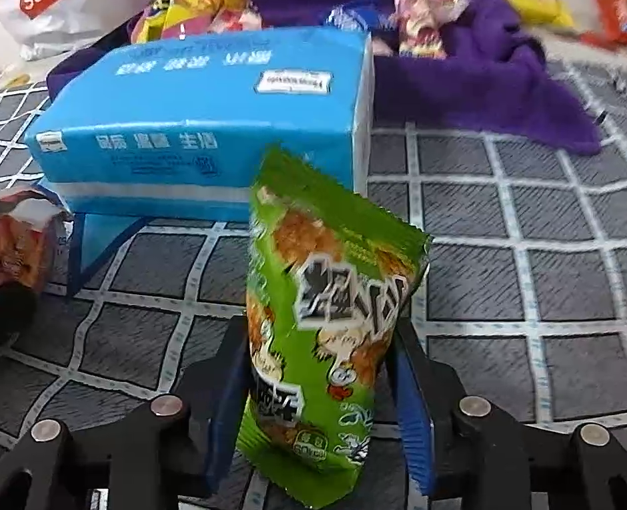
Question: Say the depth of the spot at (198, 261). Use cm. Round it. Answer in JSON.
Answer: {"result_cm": 17}

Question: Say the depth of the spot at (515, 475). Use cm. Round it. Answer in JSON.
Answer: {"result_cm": 5}

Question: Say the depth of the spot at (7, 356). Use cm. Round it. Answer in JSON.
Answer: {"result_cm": 14}

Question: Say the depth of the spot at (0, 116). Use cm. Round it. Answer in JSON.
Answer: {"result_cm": 29}

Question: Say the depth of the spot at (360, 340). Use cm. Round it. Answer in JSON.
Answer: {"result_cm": 9}

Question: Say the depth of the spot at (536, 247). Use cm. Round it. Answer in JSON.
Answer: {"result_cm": 15}

